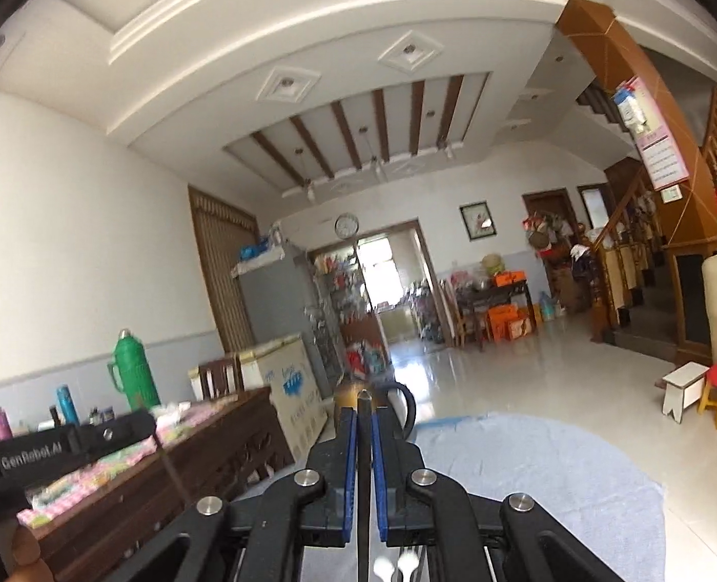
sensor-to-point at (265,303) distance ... 3.17 m
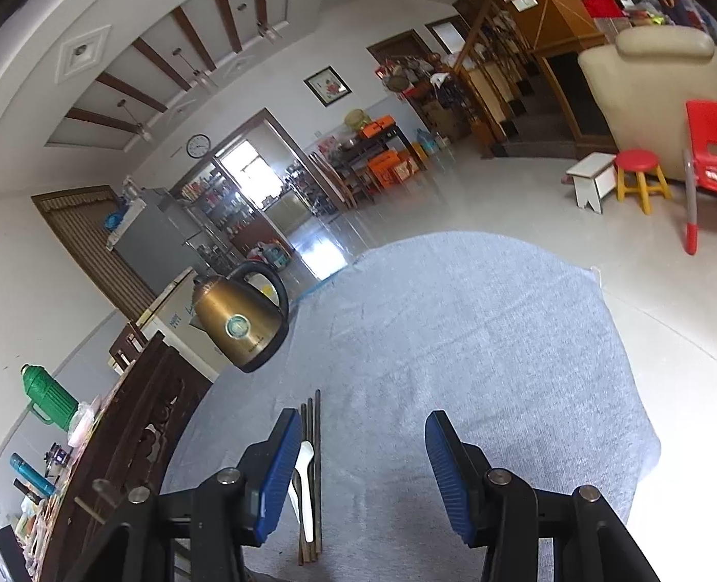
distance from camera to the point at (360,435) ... 0.33 m
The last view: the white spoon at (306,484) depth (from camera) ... 0.31 m
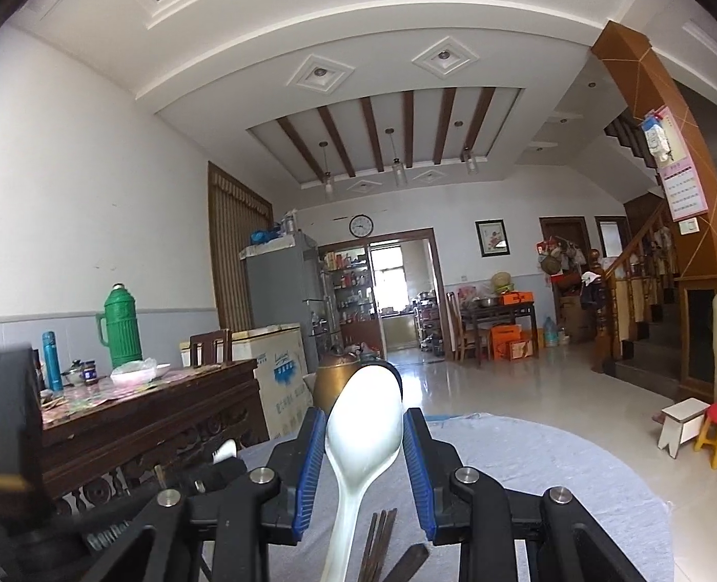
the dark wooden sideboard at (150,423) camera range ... 0.51 m
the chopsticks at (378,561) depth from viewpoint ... 0.27 m
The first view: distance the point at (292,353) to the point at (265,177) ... 2.31 m
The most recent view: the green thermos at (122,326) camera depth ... 0.86 m
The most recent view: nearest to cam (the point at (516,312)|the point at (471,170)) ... The point at (471,170)
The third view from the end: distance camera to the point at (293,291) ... 3.13 m
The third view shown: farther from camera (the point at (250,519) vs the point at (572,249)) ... The point at (572,249)
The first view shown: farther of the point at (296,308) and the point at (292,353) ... The point at (296,308)
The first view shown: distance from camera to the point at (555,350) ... 2.81 m
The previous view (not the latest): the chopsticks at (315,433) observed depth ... 0.37 m
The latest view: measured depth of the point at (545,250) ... 4.41 m
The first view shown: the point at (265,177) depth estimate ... 3.60 m
